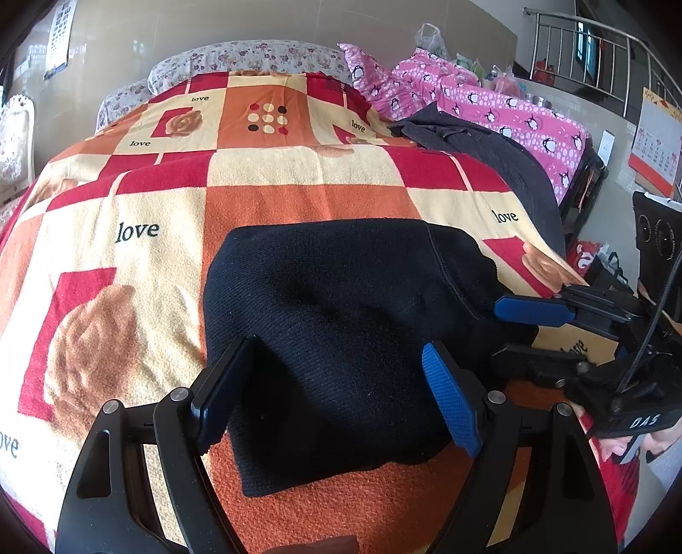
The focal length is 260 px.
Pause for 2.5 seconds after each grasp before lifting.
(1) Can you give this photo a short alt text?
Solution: Gripper facing folded dark fabric on a patterned blanket
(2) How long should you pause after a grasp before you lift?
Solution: 2.5 seconds
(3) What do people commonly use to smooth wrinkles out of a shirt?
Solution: A clothes iron
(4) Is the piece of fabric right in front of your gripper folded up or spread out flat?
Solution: It is folded up into a compact bundle.
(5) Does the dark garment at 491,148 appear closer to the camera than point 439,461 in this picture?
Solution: No.
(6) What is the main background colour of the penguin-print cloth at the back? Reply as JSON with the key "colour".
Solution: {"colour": "pink"}
